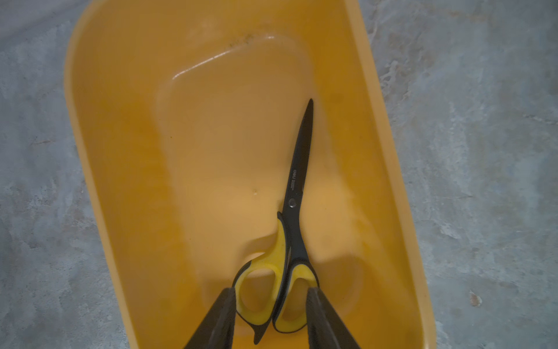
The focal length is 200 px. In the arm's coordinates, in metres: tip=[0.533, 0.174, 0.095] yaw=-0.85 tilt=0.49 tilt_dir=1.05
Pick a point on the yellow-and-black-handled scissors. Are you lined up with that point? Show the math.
Yellow-and-black-handled scissors: pixel (287, 261)
Going straight down, the gripper lands at: (285, 251)
Error right in the image ≈ 0.001 m
Error up in the image ≈ -0.008 m
Image right, in the arm's axes = (cos(yaw), sin(yaw)) = (cos(-0.85), sin(-0.85)) = (0.660, -0.751)
Image up, in the arm's axes = (-sin(yaw), cos(yaw)) = (0.751, 0.660)
Move = error right * image right + error up * image up = 0.001 * (0.660, -0.751) + (-0.008) * (0.751, 0.660) = (-0.005, -0.006) m
New position = tip + move = (0.533, 0.174) + (-0.005, -0.006) = (0.528, 0.168) m
Distance to move = sqrt((-0.005)^2 + (-0.006)^2) = 0.008 m
Lined up (within 0.02 m)? 0.008 < 0.02, so yes
